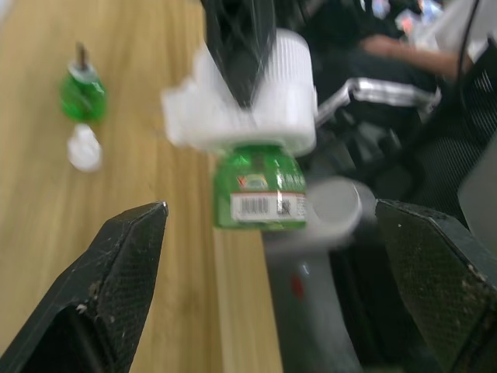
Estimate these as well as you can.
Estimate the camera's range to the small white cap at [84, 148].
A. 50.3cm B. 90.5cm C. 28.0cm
C
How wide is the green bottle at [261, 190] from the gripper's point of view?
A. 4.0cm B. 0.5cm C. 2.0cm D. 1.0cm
A
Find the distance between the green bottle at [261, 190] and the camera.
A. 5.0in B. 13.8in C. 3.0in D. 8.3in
A
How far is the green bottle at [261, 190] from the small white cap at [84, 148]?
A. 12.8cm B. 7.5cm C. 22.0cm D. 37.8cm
C
